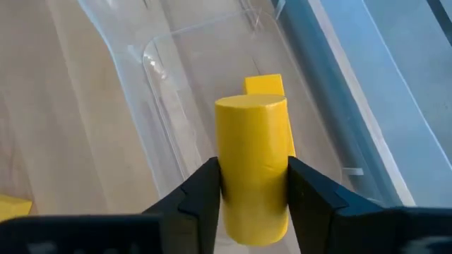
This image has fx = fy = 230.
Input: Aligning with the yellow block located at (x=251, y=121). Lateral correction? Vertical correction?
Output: 0 cm left, then 3 cm up
